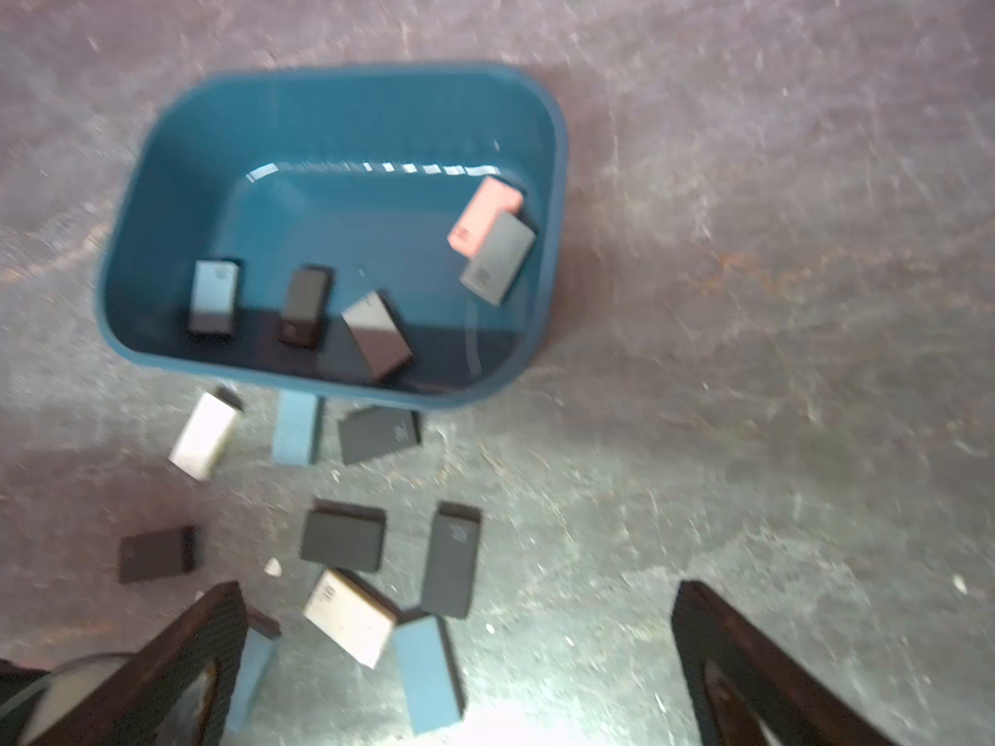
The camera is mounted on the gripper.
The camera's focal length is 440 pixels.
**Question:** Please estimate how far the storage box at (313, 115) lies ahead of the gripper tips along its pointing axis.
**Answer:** approximately 0.236 metres

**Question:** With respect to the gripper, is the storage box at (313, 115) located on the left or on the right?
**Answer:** left

